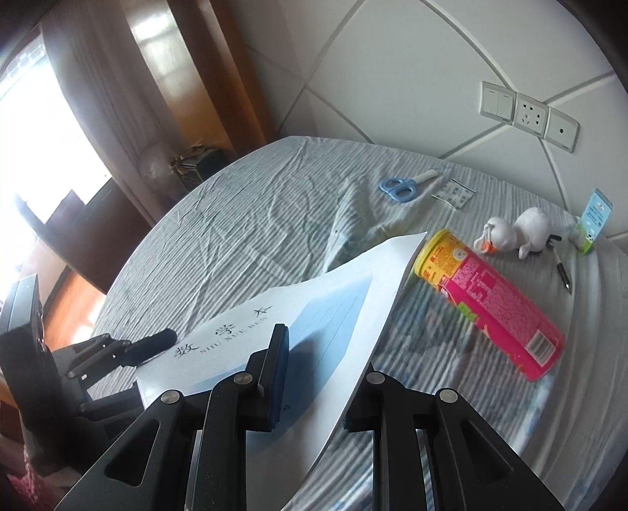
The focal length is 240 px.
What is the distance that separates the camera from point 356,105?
548 mm

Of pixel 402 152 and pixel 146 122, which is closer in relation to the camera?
pixel 402 152

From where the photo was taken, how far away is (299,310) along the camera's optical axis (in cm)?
13.5

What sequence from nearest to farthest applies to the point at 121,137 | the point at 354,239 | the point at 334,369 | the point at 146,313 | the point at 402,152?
the point at 334,369 → the point at 354,239 → the point at 146,313 → the point at 402,152 → the point at 121,137

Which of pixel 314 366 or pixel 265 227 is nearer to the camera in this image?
pixel 314 366

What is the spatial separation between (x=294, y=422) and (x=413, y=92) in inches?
25.45

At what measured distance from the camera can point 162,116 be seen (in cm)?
106.1

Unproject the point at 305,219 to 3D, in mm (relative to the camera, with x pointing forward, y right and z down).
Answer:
(408, -6, -83)

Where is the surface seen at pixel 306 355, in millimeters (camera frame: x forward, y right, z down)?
(101, -1, 38)

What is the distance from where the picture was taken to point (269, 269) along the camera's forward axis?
0.36 metres

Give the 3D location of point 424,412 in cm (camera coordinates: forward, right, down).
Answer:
(6.2, 3.7, 4.7)

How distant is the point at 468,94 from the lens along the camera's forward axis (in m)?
0.35

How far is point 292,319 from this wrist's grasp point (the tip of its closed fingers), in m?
0.01

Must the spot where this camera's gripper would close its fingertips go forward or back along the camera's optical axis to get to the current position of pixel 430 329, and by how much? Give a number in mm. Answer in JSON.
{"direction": "forward", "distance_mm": 127}

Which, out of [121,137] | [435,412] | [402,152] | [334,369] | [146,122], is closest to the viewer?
[435,412]

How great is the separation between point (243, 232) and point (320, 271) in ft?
0.58

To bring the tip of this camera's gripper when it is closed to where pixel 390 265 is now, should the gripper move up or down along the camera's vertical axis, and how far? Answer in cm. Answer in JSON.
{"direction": "up", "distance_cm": 3.8}

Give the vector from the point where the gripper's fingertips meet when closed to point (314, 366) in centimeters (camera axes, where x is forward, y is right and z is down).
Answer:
(-3.7, 0.1, 0.3)

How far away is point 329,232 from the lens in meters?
0.38

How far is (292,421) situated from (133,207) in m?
1.69

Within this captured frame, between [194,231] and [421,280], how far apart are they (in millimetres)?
446

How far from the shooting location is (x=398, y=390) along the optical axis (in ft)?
0.23

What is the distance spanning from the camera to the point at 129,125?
95.3 centimetres

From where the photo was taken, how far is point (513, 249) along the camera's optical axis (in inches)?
10.85

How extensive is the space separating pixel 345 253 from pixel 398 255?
0.22m

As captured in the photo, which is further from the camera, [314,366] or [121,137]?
[121,137]

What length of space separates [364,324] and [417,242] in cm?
5.4
